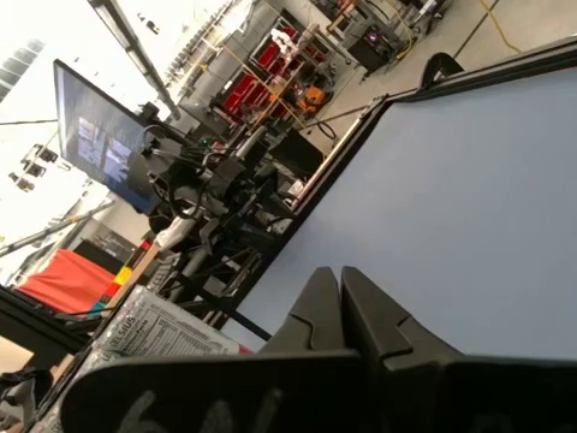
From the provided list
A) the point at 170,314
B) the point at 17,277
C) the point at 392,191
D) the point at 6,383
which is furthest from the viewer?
the point at 17,277

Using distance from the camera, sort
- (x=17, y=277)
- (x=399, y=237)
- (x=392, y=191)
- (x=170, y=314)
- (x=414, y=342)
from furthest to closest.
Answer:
(x=17, y=277), (x=392, y=191), (x=399, y=237), (x=170, y=314), (x=414, y=342)

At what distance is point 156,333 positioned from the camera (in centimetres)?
31.2

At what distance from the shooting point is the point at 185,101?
4.107 m

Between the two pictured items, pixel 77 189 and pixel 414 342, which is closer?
pixel 414 342

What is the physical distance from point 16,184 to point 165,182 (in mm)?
3929

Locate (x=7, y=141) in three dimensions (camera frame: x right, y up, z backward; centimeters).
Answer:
(-261.1, 70.0, -368.1)

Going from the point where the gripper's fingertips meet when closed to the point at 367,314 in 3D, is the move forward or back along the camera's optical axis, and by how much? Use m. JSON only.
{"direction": "back", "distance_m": 0.035}

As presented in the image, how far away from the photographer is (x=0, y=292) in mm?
685

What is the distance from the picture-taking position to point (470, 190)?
0.363m

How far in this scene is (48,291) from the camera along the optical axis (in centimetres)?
313.6

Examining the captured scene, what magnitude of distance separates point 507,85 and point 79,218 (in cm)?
413.5

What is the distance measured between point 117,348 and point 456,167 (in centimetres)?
36.6

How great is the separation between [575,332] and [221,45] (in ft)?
14.664

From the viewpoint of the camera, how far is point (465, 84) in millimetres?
525

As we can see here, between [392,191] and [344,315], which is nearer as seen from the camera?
[344,315]

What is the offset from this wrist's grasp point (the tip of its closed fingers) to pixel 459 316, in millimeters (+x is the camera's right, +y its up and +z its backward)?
(111, -55, -169)

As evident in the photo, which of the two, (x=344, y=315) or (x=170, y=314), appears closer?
(x=344, y=315)

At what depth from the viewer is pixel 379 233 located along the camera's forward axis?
0.464 m

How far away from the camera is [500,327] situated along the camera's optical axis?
242 mm

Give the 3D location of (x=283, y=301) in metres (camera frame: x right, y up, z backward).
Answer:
(-0.007, -0.129, -0.591)

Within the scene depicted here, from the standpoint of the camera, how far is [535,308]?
0.755 ft

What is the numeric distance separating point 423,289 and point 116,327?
0.253 meters

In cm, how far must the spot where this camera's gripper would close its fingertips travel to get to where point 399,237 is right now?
32.8

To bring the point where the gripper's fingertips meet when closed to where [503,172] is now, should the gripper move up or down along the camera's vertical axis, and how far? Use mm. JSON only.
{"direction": "up", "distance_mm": 58}

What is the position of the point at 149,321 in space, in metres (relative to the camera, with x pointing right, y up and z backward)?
(-0.110, -0.084, -0.312)

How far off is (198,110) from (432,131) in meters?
3.908
